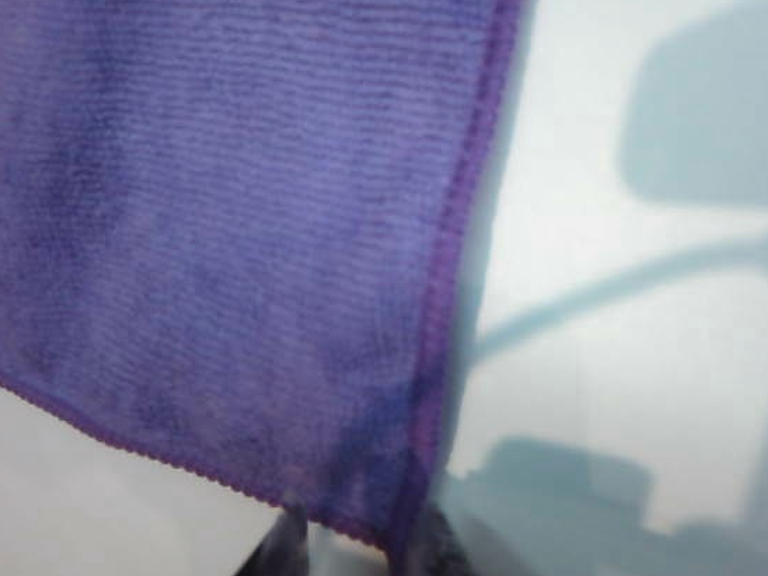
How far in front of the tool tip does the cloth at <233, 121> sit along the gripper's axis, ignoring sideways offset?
6 cm.
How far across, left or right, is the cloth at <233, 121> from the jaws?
3 cm left.
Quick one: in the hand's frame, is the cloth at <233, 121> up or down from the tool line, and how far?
4 cm up.
